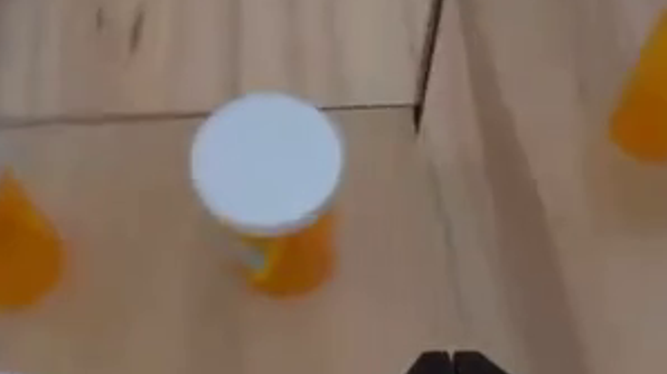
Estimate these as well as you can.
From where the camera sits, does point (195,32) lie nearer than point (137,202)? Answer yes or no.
no

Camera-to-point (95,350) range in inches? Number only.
10.1

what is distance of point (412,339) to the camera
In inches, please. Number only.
10.1

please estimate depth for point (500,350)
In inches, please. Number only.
11.7

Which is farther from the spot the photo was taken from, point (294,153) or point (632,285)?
point (632,285)

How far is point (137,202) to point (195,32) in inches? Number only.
5.1

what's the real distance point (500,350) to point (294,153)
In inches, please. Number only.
5.5

